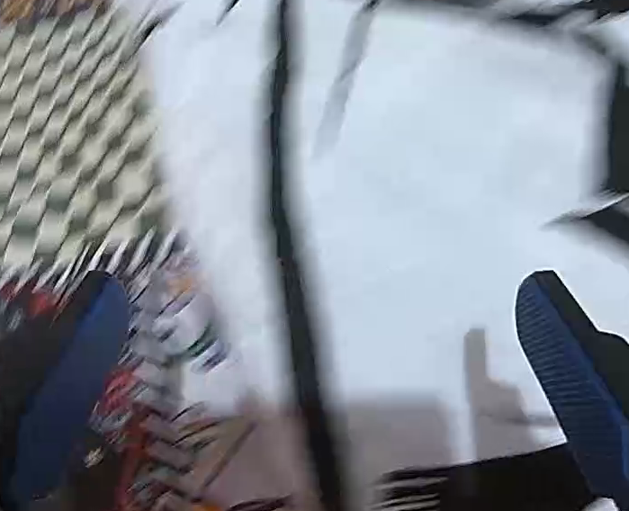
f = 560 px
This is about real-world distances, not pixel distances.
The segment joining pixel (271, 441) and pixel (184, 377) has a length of four centimetres.
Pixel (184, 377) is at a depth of nineteen centimetres.
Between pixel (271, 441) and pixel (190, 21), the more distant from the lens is pixel (190, 21).
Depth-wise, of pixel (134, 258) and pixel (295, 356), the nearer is pixel (295, 356).
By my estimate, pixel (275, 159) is twenty centimetres from the camera.
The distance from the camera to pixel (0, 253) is twenty-three centimetres.
